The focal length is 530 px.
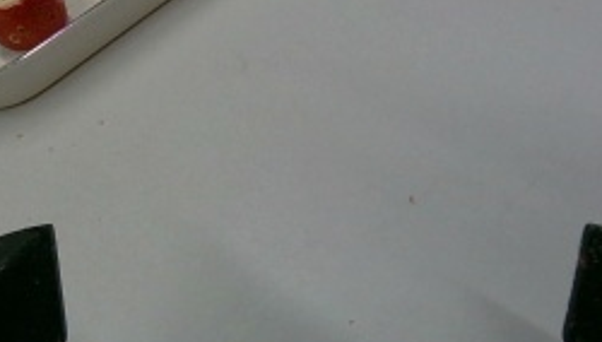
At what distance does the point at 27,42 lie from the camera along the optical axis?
0.624 feet

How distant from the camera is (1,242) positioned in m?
0.075

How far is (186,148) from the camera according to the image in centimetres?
15.8

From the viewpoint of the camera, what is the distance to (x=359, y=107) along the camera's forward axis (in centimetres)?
15.9

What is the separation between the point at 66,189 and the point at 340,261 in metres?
0.086

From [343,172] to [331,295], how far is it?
3.7 cm

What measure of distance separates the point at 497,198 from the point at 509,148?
0.017 m

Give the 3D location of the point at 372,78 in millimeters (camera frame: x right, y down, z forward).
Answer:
(22, -28, 166)

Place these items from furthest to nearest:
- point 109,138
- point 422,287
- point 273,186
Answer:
point 109,138
point 273,186
point 422,287

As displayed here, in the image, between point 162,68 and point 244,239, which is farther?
point 162,68

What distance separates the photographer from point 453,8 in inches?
7.19

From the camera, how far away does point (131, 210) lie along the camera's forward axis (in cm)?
14.5

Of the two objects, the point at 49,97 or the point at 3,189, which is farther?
the point at 49,97

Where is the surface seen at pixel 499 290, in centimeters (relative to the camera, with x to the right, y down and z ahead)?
(4.4, 2.7, 11.8)

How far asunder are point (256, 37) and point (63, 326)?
5.10 inches

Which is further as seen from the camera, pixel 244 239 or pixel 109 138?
pixel 109 138

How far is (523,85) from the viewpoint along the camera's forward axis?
156mm

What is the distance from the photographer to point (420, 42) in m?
0.174

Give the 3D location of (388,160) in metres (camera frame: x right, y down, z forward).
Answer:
(0.024, -0.003, 0.145)

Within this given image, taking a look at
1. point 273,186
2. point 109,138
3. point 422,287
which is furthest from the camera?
point 109,138

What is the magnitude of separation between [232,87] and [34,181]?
0.226ft

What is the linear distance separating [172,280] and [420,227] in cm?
6.3

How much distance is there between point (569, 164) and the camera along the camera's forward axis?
0.449 feet
